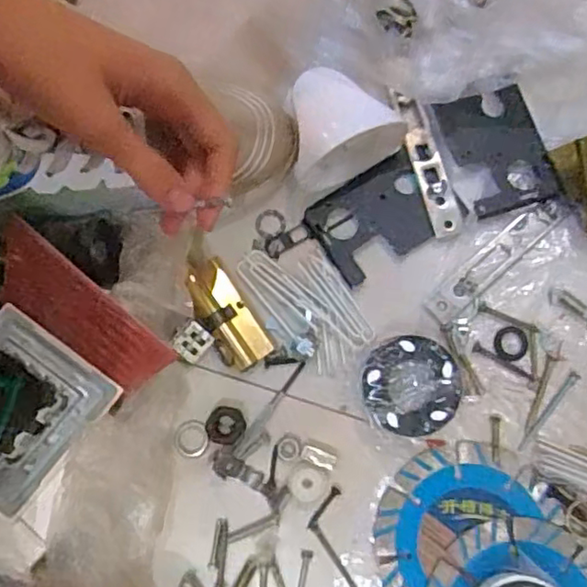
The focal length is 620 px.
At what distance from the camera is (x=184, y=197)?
30.6 cm

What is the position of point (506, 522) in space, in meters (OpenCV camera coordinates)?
(0.123, 0.131, 0.360)

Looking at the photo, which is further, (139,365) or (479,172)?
(479,172)

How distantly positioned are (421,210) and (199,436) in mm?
197

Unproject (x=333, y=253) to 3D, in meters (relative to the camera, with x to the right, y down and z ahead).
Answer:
(0.025, -0.025, 0.393)

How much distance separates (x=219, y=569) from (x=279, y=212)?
0.216 metres

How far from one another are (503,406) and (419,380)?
60 millimetres

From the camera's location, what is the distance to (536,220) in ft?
1.271

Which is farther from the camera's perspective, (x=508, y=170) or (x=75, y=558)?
(x=508, y=170)

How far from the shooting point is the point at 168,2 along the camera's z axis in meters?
0.352

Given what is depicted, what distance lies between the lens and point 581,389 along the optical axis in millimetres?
372

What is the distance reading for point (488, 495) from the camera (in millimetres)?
365

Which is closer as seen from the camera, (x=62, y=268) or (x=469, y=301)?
(x=62, y=268)

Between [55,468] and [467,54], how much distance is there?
33.6 cm

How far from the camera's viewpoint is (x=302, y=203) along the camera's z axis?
1.304 feet

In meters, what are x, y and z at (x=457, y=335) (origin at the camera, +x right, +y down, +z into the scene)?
(0.101, 0.026, 0.380)

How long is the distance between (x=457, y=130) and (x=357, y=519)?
0.249 metres

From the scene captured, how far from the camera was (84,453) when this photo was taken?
33.7 cm

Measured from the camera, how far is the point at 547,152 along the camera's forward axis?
1.265 feet

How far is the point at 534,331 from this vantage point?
379mm

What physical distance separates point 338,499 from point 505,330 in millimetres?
144
